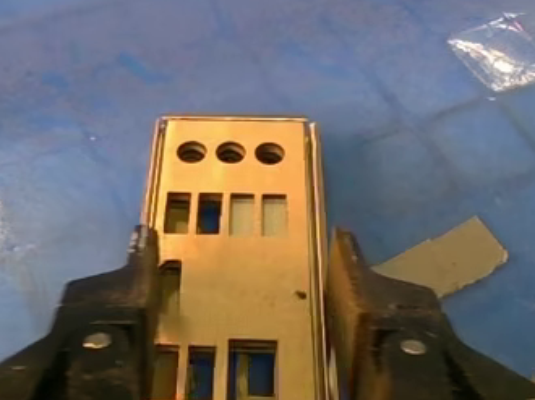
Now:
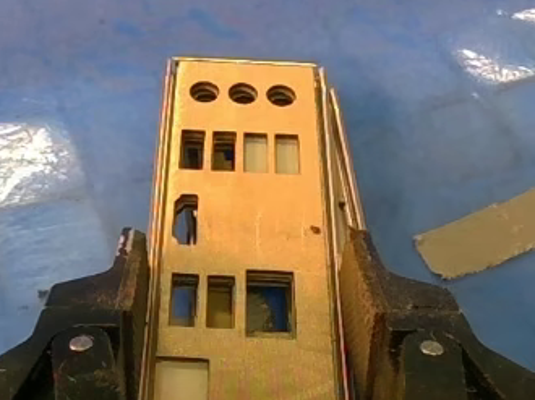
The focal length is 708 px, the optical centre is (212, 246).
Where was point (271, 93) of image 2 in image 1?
moved
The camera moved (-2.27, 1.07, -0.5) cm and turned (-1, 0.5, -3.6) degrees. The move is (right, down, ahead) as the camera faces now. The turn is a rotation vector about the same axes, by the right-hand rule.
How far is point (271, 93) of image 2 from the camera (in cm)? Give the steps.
In image 1: it moved, so can't triangulate
Estimated depth ≈ 20.1 cm
